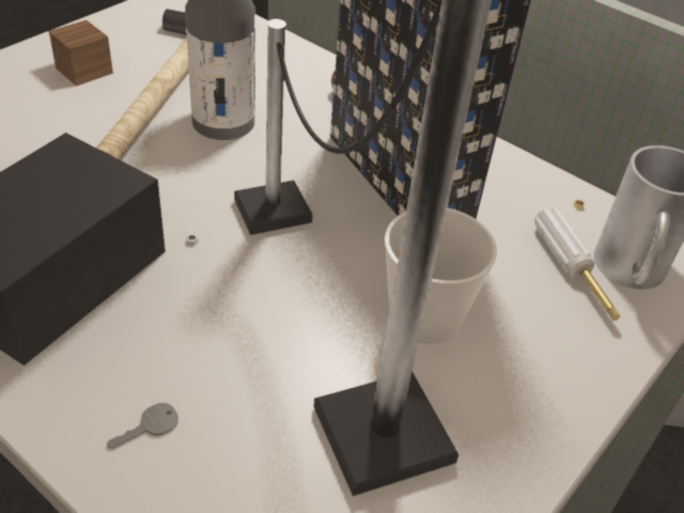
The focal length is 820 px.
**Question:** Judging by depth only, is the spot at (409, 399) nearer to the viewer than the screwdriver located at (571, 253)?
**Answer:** yes

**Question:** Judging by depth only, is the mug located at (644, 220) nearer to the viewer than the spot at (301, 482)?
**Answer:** no

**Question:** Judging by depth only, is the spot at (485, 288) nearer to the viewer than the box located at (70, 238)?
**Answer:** no

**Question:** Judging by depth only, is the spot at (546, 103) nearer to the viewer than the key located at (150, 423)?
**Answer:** no

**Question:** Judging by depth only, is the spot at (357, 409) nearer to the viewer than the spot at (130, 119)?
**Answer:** yes

